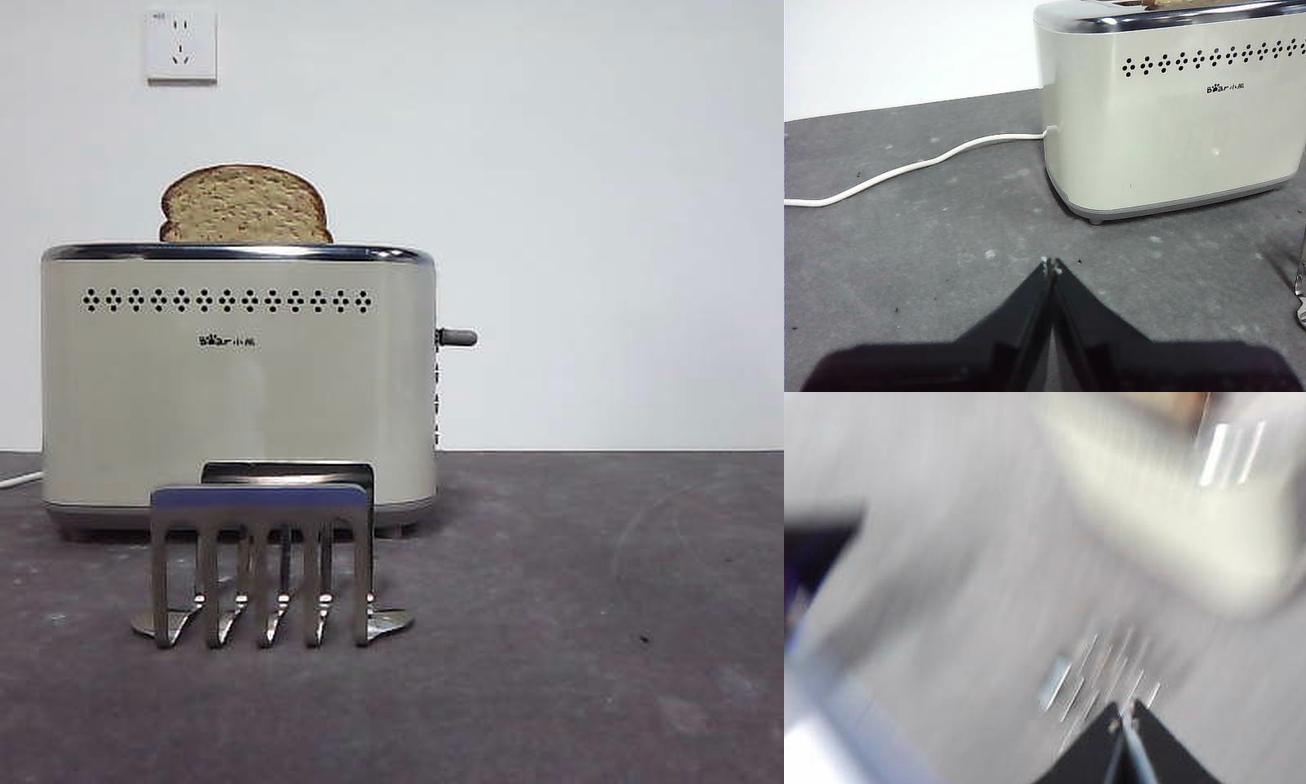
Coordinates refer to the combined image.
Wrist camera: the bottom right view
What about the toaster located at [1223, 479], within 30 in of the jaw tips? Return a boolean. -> True
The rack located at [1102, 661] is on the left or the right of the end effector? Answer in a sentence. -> The answer is left.
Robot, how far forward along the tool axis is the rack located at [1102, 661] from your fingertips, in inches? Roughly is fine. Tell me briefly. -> 15 in ahead.
